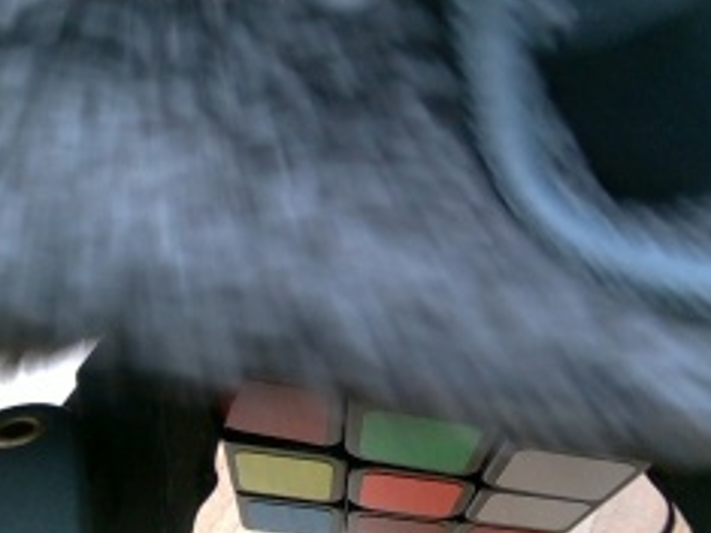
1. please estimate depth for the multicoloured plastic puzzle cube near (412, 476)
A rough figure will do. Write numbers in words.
Ten centimetres
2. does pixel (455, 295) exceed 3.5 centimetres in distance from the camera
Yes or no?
Yes
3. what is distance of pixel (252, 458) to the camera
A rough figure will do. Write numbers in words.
Ten centimetres
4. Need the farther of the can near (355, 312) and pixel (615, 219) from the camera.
Not visible
